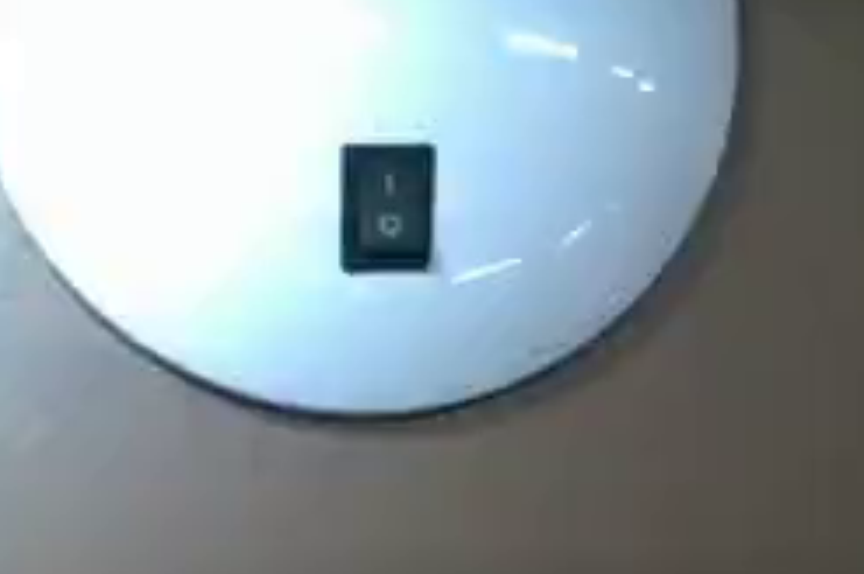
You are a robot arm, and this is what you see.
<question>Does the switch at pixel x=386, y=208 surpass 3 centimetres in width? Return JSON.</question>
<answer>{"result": false}</answer>
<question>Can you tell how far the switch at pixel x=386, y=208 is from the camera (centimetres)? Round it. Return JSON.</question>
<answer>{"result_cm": 22}</answer>
